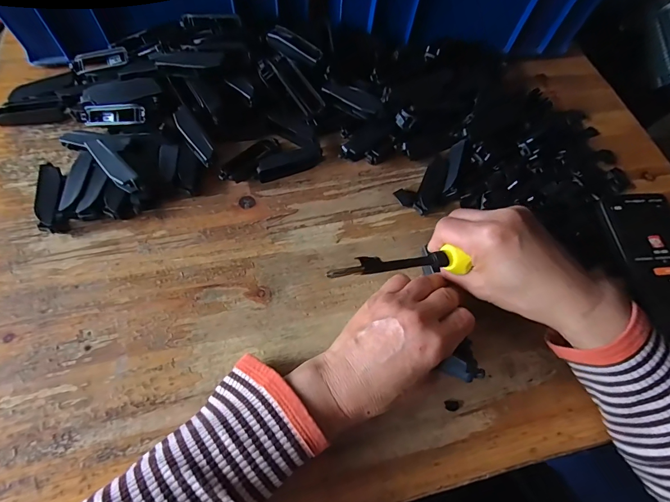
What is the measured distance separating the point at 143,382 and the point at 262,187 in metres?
0.202

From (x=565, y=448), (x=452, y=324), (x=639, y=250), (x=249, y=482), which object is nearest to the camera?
(x=249, y=482)

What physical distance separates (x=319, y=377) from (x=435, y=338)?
8.0cm

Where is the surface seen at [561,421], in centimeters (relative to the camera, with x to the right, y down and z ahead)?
(18.0, 13.6, 27.8)

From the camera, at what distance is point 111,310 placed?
0.290m

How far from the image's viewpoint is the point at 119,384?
26.6 cm

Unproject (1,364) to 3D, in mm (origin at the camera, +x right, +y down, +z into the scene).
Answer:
(-253, 86, 266)

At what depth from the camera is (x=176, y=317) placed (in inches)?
11.48

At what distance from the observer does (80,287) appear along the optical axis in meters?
0.297

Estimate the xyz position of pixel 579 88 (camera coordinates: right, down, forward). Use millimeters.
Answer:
(325, -217, 465)

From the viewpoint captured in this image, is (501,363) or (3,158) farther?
(3,158)

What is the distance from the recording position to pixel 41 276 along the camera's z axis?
299 mm

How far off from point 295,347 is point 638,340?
0.236 m

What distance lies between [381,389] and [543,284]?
127mm

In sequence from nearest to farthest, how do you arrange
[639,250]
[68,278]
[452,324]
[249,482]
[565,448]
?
[249,482], [452,324], [565,448], [68,278], [639,250]

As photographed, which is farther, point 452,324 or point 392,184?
point 392,184

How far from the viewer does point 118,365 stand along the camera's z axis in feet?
0.889

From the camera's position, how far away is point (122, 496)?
0.191 m

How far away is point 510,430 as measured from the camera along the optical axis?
0.892 ft

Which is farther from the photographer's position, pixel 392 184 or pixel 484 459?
pixel 392 184

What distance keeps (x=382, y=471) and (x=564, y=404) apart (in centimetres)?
16.0

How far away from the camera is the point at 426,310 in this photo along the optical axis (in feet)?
0.783

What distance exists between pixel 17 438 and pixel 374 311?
0.268 m
